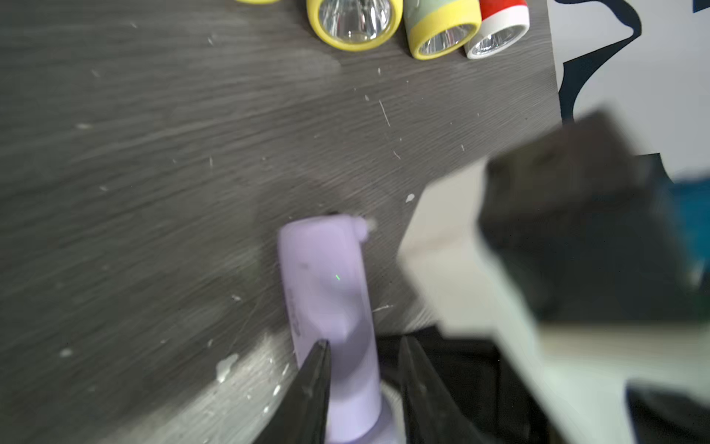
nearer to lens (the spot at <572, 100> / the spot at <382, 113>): The spot at <382, 113>
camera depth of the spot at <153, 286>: 9.2 cm
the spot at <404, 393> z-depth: 8.0 cm
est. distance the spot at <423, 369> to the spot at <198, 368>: 9.0 cm
